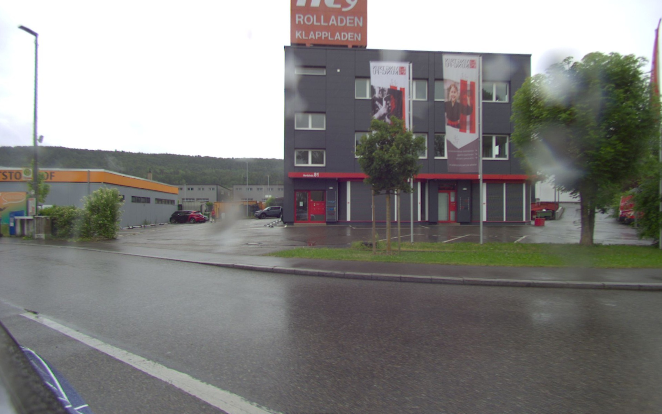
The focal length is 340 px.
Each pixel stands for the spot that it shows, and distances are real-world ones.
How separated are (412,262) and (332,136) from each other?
17.0 metres

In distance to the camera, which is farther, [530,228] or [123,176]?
[123,176]

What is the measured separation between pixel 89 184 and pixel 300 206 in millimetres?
16832

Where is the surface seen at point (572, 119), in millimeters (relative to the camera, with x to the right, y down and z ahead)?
(7109, -2427, 9903)

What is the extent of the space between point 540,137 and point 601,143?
1812mm

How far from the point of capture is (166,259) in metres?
10.0

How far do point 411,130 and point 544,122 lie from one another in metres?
4.92

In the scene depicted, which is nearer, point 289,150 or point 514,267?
point 514,267

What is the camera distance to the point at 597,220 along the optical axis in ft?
36.1

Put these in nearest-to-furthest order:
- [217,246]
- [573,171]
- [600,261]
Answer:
[600,261], [573,171], [217,246]

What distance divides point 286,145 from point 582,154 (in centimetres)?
1742

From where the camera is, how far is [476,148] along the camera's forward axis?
12.2 metres

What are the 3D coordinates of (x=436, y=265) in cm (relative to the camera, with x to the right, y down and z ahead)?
(251, 132, 783)

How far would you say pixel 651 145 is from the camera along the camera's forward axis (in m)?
9.81

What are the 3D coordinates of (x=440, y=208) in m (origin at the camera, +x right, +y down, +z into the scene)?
(8.28, 0.19, 24.89)

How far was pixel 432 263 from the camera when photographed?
801cm

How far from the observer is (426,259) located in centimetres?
862

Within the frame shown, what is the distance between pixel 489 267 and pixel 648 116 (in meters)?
6.55

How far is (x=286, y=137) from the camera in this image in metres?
23.8

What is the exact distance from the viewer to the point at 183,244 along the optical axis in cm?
1547

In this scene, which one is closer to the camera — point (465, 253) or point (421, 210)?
point (465, 253)

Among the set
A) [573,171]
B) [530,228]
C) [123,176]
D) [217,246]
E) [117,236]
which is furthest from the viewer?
[123,176]

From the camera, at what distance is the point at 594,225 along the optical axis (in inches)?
436
